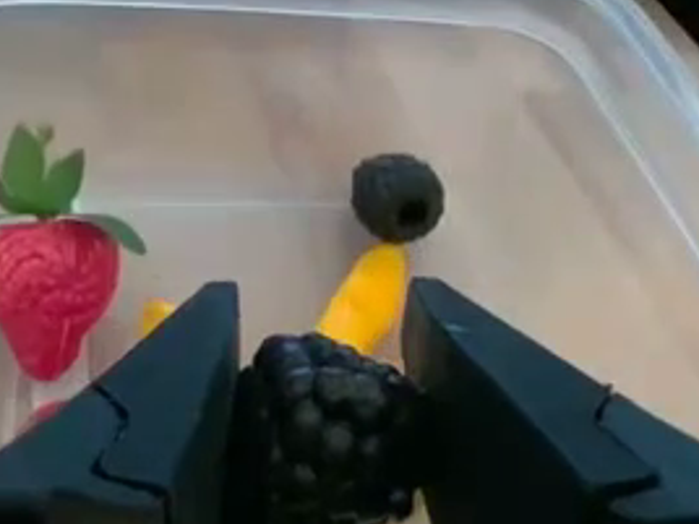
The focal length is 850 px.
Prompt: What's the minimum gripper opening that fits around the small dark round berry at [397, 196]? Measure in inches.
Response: 0.9 inches

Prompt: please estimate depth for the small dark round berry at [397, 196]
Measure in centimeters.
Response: 21.1 centimeters

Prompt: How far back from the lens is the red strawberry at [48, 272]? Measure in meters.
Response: 0.169 meters

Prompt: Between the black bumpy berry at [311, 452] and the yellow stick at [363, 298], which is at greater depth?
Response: The yellow stick

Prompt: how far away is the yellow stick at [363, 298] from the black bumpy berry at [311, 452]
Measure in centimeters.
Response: 11.1 centimeters

